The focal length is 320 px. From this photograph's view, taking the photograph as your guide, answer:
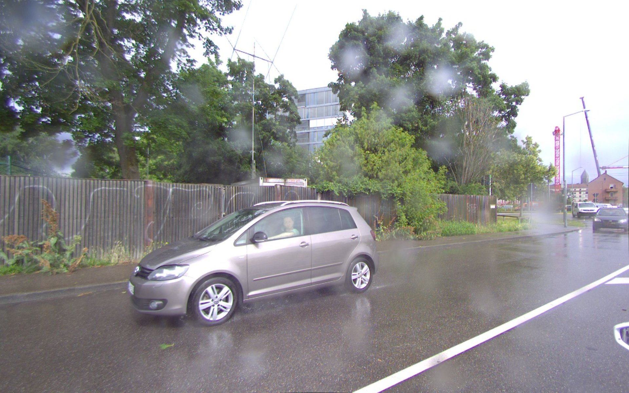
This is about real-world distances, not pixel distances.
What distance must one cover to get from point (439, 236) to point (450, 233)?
6.93 ft

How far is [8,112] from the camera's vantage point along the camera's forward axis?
12633mm

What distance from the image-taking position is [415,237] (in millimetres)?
13821

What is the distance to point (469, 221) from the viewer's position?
56.8ft

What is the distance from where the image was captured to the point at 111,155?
18923mm

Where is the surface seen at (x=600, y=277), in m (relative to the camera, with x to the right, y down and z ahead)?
(5.90, 1.56, 6.71)

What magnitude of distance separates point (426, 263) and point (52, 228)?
12.6 meters

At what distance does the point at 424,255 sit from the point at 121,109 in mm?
15703

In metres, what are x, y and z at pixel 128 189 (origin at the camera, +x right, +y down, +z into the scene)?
(-4.93, -0.23, 8.46)

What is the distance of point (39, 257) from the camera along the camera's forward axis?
6.53 metres

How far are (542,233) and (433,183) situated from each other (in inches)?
255

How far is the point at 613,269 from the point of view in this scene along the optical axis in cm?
744

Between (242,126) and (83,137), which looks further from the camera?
(242,126)

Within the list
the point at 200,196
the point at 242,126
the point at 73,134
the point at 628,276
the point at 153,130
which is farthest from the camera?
the point at 242,126

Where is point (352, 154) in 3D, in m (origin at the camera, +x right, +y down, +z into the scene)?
(1.94, -2.32, 17.53)

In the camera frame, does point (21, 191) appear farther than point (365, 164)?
No

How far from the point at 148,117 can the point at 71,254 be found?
8959 mm

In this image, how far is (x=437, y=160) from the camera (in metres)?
21.1

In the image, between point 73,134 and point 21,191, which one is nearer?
point 21,191

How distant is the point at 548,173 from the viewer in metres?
34.3

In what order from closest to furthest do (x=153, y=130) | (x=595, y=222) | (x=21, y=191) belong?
1. (x=21, y=191)
2. (x=153, y=130)
3. (x=595, y=222)

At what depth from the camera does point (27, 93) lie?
40.8ft

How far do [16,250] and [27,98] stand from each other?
8.70 m
